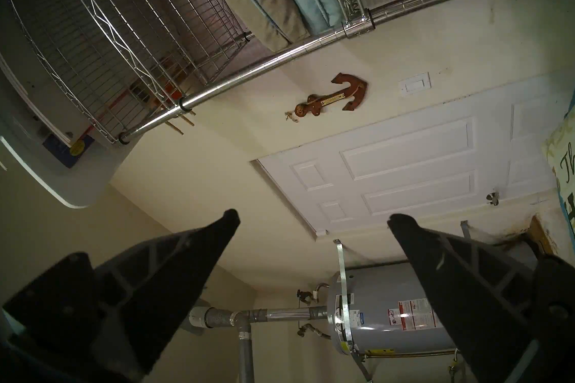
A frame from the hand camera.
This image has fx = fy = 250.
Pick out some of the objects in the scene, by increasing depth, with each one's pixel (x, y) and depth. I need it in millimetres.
- white light switch: [421, 82], 910 mm
- brown wooden anchor: [357, 89], 933 mm
- white panel door: [447, 157], 1182 mm
- metal door knob: [492, 197], 1329 mm
- gray water heater: [391, 313], 1479 mm
- gray metal pipe: [261, 315], 1881 mm

